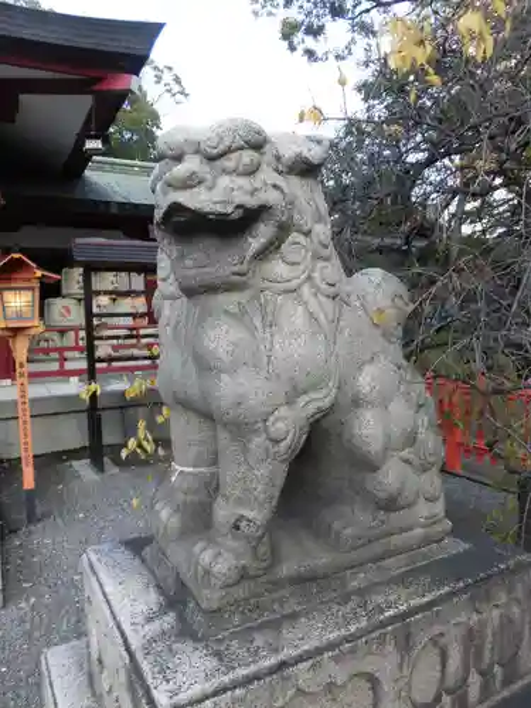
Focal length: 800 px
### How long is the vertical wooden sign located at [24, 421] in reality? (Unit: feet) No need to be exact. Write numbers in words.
Three feet.

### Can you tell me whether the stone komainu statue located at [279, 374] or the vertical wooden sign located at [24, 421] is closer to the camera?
The stone komainu statue.

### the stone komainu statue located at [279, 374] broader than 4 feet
No.

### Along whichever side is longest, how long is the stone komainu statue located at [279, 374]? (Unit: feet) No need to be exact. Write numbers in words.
Three feet.

